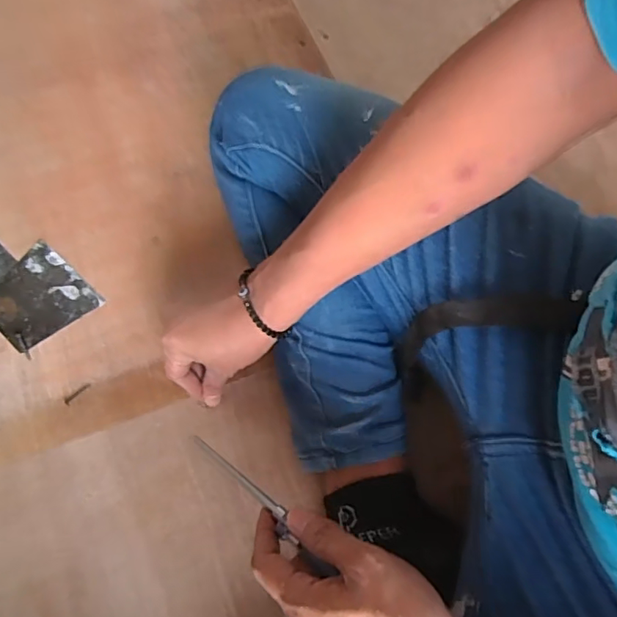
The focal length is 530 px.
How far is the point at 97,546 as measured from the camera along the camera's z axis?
1.476ft

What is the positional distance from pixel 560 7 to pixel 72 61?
1.906 ft

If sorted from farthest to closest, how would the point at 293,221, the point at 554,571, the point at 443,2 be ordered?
1. the point at 443,2
2. the point at 293,221
3. the point at 554,571

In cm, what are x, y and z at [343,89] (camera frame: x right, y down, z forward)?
(2.8, -18.6, 47.8)

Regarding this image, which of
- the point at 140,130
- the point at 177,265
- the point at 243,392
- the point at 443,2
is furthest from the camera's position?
the point at 443,2

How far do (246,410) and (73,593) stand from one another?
0.22 meters

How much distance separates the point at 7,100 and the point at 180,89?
0.672 feet

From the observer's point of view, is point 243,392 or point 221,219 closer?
point 243,392

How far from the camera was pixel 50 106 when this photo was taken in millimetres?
641

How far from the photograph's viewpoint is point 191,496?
47.6cm

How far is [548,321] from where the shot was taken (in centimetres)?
38.3

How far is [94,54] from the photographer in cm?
66.8

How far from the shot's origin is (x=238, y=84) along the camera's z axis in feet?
1.61

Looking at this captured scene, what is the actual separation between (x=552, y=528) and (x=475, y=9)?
0.68 metres

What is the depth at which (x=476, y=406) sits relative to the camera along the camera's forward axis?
38.5 centimetres

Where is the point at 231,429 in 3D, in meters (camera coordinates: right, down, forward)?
(-0.075, 0.118, 0.505)

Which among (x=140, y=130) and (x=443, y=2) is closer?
(x=140, y=130)

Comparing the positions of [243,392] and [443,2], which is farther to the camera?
[443,2]

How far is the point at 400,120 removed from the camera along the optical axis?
1.122ft

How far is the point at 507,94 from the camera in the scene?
305 mm

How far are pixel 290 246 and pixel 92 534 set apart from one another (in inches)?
12.34

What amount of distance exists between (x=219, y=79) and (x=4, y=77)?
26.0 centimetres

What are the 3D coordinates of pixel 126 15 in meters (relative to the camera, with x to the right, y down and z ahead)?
(-0.233, -0.369, 0.696)
